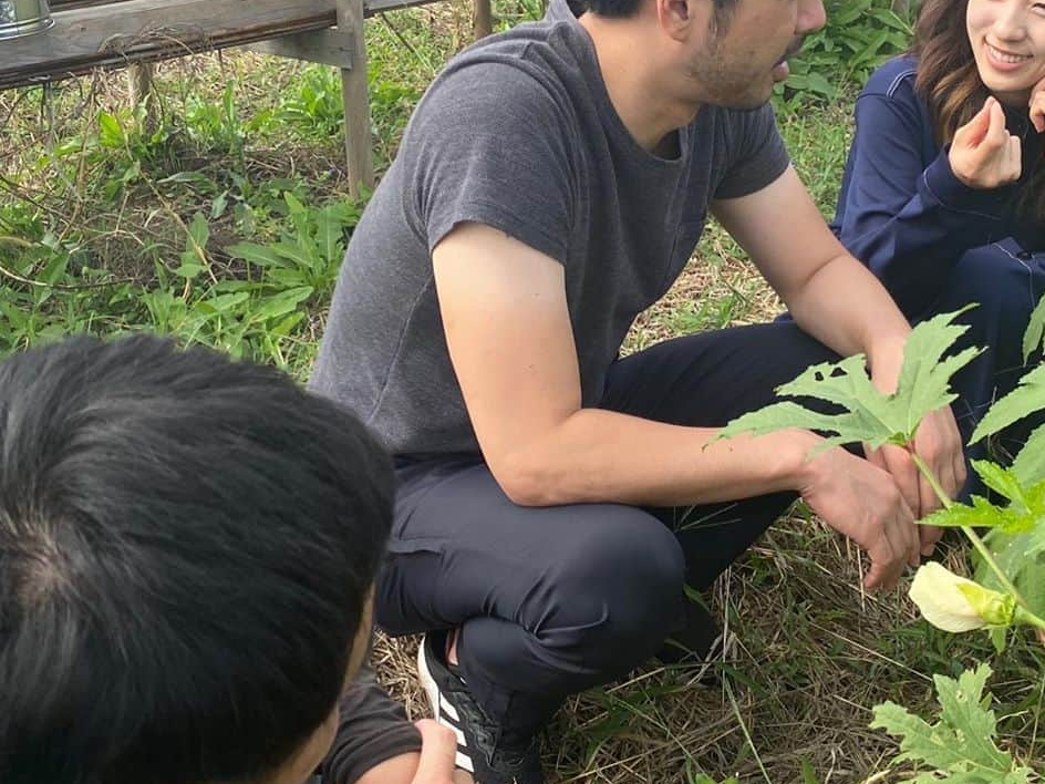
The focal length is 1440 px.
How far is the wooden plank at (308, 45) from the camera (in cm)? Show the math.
Opposite edges: (250, 46), (352, 66)
True span ~ 28.6 cm
Apparent span = sqrt((352 - 250)**2 + (66 - 46)**2) = 104 px
Depth = focal length * true span / apparent span = 1440 * 28.6 / 104 = 396.0 cm
